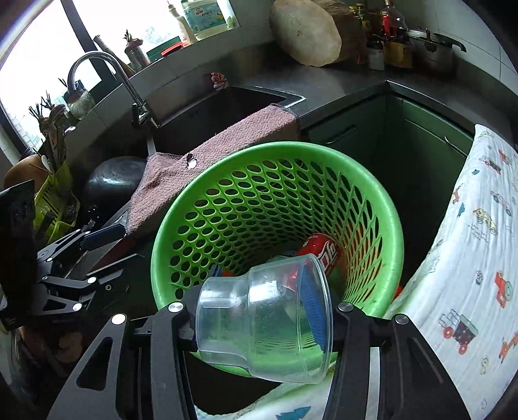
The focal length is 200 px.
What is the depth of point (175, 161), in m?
0.45
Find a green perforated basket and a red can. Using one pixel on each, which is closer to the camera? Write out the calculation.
Green perforated basket: pixel (393, 232), depth ≈ 14.5 cm
Red can: pixel (323, 249), depth ≈ 29.1 cm
Depths: 14.5 < 29.1
Closer to the camera: green perforated basket
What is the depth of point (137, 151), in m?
0.63
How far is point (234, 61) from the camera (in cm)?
60.2
